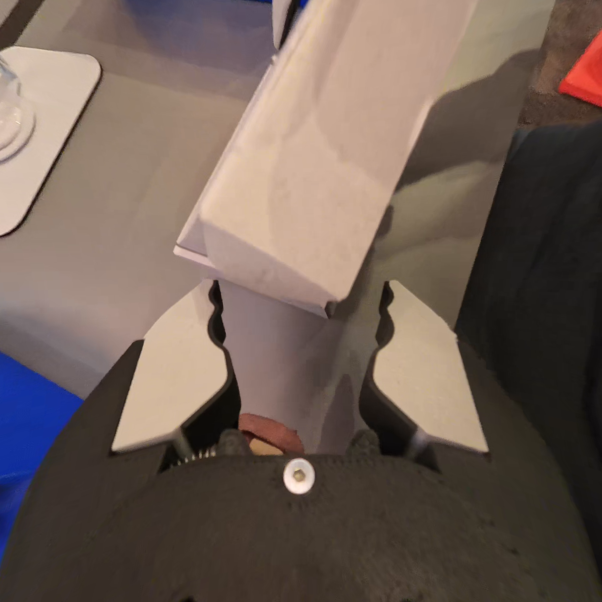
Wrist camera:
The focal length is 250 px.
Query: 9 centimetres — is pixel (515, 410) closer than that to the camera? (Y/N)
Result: Y
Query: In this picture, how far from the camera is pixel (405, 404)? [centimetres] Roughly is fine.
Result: around 7 centimetres
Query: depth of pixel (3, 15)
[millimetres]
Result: around 333 millimetres
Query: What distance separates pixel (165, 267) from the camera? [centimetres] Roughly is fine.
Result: around 22 centimetres
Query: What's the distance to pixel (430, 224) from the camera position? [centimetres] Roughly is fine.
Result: around 19 centimetres
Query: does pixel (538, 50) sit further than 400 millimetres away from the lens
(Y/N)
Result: N
